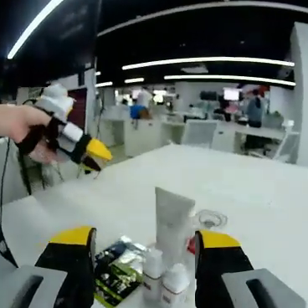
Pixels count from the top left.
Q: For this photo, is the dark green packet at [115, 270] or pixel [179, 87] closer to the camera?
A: The nearer one is the dark green packet at [115, 270].
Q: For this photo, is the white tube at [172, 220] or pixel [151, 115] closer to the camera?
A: The nearer one is the white tube at [172, 220].
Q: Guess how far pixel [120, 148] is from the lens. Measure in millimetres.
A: Approximately 3829 millimetres.
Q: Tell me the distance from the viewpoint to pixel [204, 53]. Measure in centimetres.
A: That's 410.0 centimetres.
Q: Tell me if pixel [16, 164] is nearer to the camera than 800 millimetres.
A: No
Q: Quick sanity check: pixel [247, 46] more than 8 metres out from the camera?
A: No
